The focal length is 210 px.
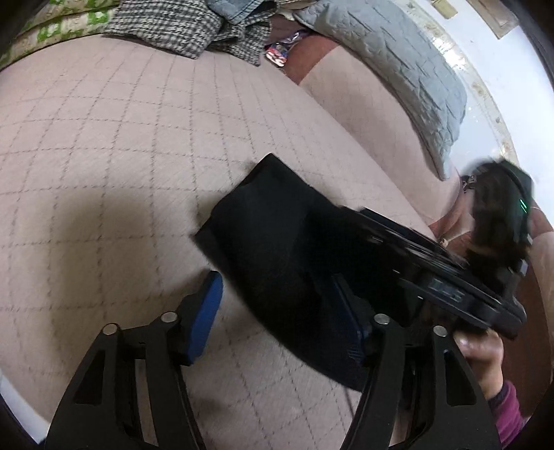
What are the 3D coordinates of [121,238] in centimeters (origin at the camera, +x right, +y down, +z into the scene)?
(-8.6, 0.6, 9.7)

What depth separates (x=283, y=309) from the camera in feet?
0.434

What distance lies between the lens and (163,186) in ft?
0.429

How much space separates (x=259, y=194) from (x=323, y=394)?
162 mm

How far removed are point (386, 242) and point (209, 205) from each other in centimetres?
12.5

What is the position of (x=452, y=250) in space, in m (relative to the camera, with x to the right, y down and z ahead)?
(0.705, 0.093, 0.625)

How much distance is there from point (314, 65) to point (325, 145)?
32.4cm

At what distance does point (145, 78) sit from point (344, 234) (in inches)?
10.57

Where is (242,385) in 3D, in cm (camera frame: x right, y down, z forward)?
(-1.9, 9.1, 9.7)

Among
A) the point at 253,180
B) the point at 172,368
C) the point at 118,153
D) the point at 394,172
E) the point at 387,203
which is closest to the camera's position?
the point at 172,368

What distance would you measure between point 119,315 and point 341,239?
0.152 m

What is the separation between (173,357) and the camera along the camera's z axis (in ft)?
0.185

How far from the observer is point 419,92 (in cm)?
39.3

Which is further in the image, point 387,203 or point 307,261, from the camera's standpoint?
point 387,203

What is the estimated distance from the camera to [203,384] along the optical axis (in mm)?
86

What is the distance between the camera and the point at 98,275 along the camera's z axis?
81 mm

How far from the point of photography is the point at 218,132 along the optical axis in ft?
0.635

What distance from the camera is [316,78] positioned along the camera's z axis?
47.3 cm

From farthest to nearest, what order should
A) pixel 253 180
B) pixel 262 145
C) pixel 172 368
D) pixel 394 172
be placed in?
pixel 394 172 > pixel 262 145 > pixel 253 180 > pixel 172 368

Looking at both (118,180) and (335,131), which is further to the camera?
(335,131)

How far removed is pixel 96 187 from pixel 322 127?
15.64 inches

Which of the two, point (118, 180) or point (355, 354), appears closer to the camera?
point (355, 354)

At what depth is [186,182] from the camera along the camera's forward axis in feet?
0.473
